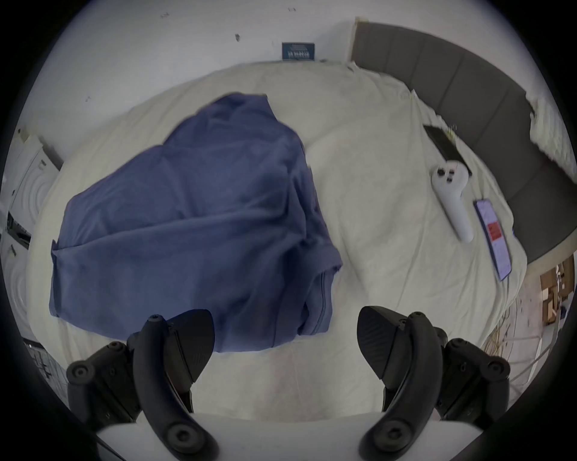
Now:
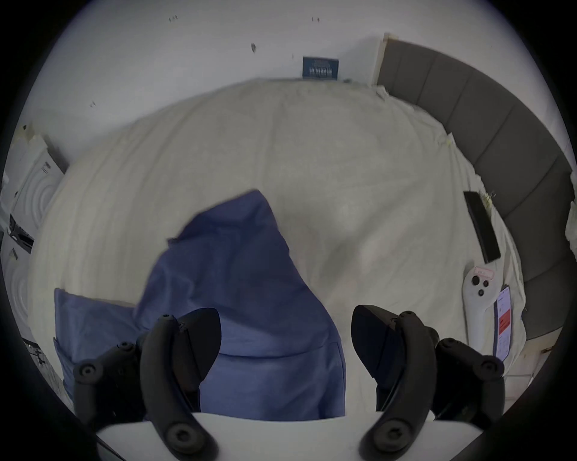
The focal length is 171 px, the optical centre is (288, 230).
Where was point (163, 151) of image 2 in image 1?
[165, 116]
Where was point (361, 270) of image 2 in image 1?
[327, 153]
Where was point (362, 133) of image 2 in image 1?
[328, 89]
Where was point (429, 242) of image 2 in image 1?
[388, 145]
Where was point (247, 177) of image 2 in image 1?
hidden
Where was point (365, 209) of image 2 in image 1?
[328, 124]
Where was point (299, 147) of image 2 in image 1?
[277, 98]
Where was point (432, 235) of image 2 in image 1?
[391, 142]
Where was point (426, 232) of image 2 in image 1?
[384, 140]
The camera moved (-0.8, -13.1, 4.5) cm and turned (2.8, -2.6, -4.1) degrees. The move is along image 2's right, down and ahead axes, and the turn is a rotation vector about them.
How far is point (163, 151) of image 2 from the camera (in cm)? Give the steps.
Match in image 1: (165, 116)
Lens distortion: too large to triangulate
Estimated depth ≈ 28.5 cm
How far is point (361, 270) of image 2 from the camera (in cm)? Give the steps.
Match in image 1: (327, 153)
Lens distortion: too large to triangulate
Estimated depth ≈ 16.9 cm
